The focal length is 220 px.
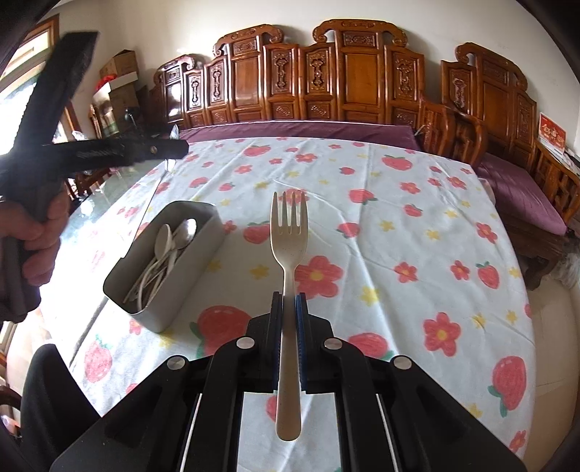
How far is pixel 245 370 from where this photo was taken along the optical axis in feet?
0.230

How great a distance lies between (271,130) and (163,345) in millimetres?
1093

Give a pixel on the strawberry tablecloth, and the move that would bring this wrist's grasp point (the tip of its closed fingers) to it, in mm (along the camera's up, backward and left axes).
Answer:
(399,225), offset (68, -203, -179)

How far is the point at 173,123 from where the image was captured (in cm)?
147.1

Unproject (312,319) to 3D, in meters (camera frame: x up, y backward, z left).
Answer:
(-0.035, -0.101, -0.011)

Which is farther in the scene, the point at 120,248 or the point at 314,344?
the point at 120,248

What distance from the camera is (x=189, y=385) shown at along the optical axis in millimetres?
63

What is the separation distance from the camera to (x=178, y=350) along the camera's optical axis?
9.04 inches

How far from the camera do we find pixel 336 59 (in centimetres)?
88.5

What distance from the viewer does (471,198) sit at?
0.364 m

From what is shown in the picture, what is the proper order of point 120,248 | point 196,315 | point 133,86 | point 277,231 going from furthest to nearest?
point 133,86 > point 120,248 > point 196,315 > point 277,231

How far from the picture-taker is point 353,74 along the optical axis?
907 millimetres

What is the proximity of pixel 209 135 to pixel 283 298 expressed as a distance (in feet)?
4.336

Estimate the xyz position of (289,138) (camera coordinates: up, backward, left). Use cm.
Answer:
(33.1, -63.8, -0.1)

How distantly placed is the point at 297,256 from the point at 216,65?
1.641m

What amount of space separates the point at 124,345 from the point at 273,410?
22.8cm

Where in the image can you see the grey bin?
(165,267)

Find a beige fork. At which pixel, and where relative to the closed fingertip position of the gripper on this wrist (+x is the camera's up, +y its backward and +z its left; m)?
(289, 240), offset (0.040, -0.021, 0.001)

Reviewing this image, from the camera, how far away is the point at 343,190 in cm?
41.2

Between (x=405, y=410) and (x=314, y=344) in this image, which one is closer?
(x=405, y=410)
